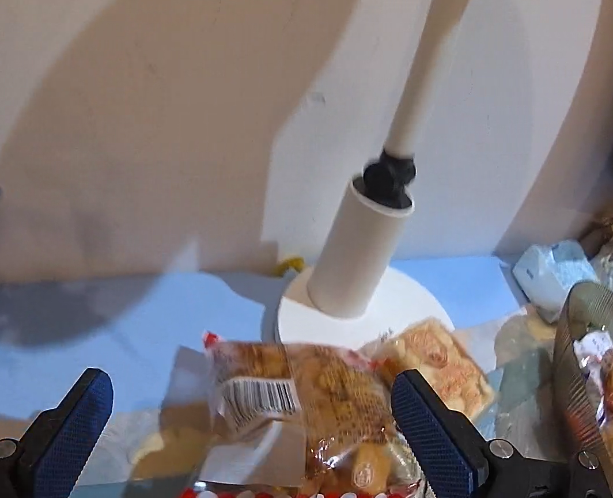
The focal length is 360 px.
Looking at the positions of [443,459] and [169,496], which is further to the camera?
[169,496]

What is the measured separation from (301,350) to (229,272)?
0.141m

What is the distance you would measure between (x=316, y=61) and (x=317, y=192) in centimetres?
10.6

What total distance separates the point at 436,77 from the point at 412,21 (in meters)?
0.079

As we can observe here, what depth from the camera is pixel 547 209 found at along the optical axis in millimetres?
415

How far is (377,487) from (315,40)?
0.818ft

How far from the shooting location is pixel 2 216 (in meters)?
0.195

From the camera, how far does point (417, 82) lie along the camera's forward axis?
17.1cm

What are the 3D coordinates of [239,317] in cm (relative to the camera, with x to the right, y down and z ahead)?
(-5.2, 5.4, 27.2)

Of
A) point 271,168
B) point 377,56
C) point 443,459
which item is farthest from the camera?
point 271,168

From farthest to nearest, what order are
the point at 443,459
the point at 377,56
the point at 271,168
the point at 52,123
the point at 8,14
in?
the point at 271,168 > the point at 377,56 > the point at 52,123 > the point at 8,14 > the point at 443,459

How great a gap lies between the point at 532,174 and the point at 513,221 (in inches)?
2.83

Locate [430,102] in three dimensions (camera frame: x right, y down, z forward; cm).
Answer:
(7.2, -8.3, 18.1)

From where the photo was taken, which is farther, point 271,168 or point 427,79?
point 271,168

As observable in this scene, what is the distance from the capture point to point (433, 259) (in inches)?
15.72

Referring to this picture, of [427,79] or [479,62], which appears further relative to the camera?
[479,62]

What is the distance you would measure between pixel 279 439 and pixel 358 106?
0.220 m

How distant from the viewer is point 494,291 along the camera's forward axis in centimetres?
38.3

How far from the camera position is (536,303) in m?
0.374

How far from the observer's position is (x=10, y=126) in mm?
161

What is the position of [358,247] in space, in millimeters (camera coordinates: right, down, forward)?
(34, -1, 231)

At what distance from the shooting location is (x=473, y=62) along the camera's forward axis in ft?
0.795

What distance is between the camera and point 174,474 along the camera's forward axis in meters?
0.161
